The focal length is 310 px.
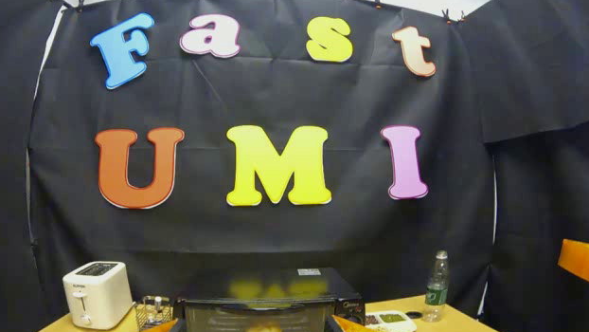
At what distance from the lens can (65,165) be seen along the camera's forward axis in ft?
2.568

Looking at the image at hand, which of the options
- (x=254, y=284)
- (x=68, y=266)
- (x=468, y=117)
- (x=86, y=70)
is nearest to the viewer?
(x=254, y=284)

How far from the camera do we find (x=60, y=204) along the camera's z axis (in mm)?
751

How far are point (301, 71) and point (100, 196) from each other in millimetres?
836

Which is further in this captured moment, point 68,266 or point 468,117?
point 468,117

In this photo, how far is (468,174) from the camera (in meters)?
1.002

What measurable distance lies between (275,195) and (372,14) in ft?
3.266

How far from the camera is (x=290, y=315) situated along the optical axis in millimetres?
437

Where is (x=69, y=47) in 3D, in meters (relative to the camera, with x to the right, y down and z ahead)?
(-0.842, -0.554, 0.849)

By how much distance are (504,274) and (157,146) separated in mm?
1320

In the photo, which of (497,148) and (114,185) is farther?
(497,148)

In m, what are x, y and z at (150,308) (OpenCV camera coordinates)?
(-0.317, 0.358, 0.548)

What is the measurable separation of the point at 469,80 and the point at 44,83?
164.3 centimetres

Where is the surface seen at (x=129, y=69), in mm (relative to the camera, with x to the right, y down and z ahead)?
(-573, -407, 916)

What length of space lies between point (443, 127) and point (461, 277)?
635 millimetres

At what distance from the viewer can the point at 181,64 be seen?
960 millimetres

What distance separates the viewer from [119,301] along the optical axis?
23.07 inches

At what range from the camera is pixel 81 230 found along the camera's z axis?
77.0 centimetres

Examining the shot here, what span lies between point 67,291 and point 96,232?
33.8cm

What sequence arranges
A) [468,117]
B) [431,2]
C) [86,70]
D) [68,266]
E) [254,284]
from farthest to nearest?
[431,2]
[468,117]
[86,70]
[68,266]
[254,284]

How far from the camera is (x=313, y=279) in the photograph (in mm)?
559

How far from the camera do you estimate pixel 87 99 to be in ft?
2.828

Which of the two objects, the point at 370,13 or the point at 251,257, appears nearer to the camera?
the point at 251,257
